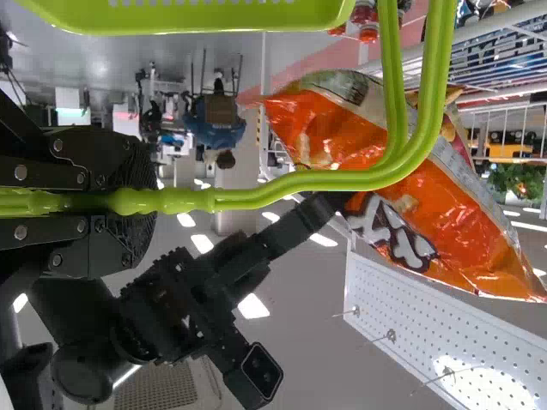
[request] Do you have the handle in sight? Reply YES or NO.
[reply] YES
[request] What's the depth to pixel 374,125? Use millimeters. Reply in plain English.
[reply] The depth of pixel 374,125 is 211 millimetres.
